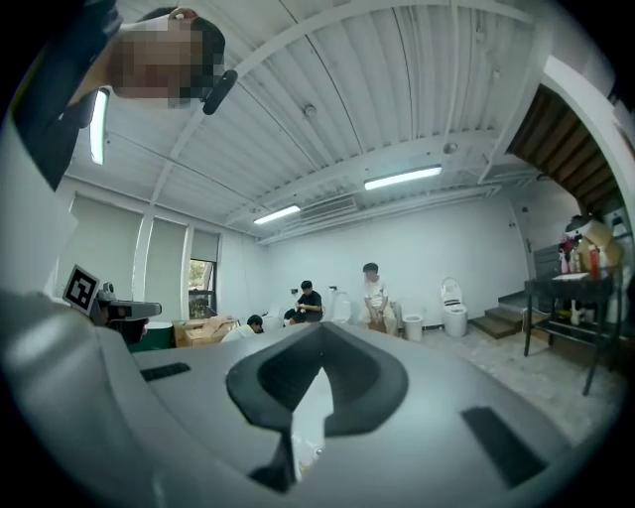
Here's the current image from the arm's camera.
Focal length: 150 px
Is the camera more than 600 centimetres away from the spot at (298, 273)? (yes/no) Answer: no
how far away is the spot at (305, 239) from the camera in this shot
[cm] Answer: approx. 396.6 centimetres
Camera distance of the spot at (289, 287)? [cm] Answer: approx. 395.5 centimetres
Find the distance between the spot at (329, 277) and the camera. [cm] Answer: approx. 349.4 centimetres
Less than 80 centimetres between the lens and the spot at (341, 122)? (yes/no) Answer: no
